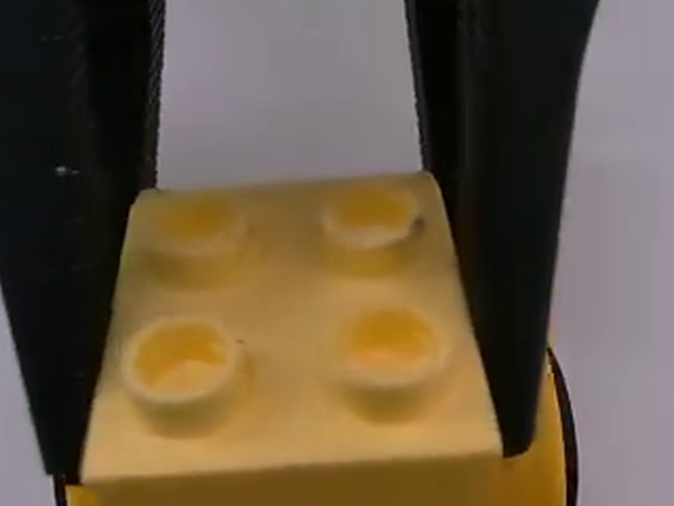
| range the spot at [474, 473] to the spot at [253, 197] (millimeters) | 39 |
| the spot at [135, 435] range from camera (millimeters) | 69 |
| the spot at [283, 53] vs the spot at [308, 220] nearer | spot at [308, 220] |
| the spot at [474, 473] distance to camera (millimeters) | 69 |
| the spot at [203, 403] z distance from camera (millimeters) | 68 |
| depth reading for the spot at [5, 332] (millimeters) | 143 |
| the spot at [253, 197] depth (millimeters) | 90 |
